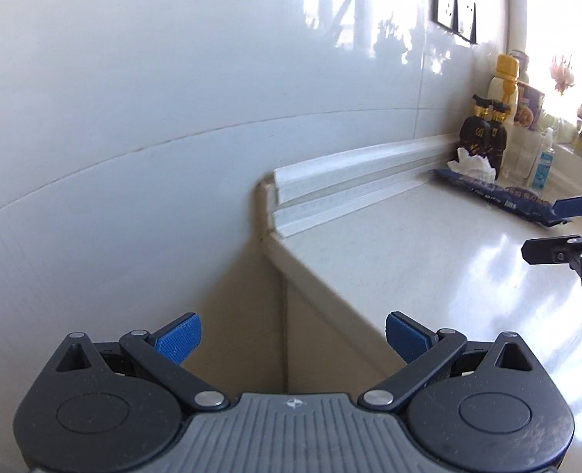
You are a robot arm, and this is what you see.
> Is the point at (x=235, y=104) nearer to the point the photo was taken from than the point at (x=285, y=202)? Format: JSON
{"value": true}
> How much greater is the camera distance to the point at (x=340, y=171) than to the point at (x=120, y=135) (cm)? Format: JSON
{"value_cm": 12.4}
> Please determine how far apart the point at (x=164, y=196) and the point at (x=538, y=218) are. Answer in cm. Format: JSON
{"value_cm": 42.2}
